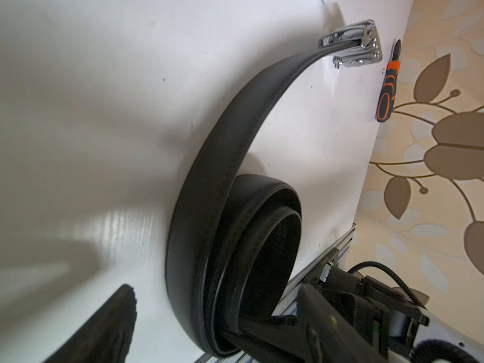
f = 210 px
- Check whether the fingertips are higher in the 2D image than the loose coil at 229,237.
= no
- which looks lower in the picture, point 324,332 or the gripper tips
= point 324,332
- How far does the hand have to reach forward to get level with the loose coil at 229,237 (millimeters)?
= 28
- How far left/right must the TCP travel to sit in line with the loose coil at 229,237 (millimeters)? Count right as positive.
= +7
